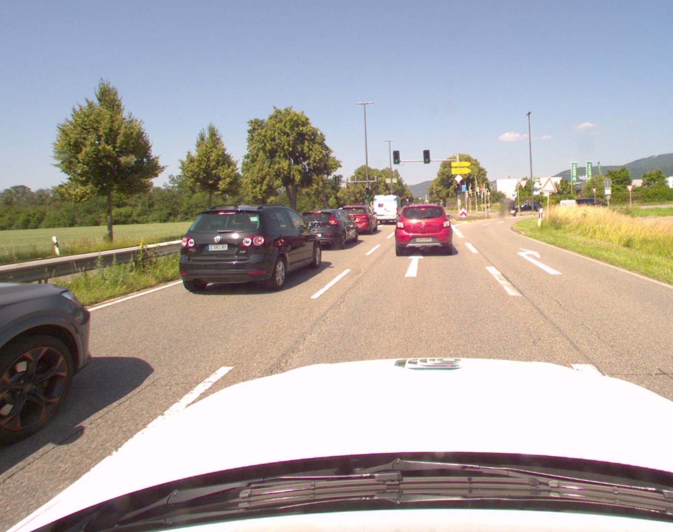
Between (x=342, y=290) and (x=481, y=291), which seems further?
(x=342, y=290)

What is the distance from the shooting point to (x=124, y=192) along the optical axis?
30624 mm

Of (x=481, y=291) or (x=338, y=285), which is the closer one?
(x=481, y=291)

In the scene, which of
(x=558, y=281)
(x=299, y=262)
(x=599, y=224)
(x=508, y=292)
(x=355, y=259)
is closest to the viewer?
(x=508, y=292)

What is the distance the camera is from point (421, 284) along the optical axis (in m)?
7.68

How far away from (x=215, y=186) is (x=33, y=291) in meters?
40.6

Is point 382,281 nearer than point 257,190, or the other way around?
point 382,281

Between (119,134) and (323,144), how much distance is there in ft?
124

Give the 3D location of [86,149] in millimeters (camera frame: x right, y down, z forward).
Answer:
(-15044, -7307, 28279)

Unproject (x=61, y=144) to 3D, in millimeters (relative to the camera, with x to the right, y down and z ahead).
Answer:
(-16452, -7573, 28343)

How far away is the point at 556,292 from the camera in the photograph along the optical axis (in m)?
6.26

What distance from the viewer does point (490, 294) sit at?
21.4 feet

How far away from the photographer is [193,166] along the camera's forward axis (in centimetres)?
4093

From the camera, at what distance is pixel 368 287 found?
25.6 ft

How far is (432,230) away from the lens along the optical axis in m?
11.6

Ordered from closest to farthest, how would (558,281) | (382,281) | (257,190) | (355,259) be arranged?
(558,281)
(382,281)
(355,259)
(257,190)

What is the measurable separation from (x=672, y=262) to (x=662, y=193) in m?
63.9

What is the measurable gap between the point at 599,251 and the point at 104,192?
29.6 m

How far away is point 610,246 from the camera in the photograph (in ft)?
39.3

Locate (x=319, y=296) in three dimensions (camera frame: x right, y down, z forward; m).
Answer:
(-0.22, 0.49, 7.19)

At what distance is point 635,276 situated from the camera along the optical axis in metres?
7.09

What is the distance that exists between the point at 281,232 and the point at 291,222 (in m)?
0.86

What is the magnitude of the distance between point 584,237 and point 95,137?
29873 millimetres
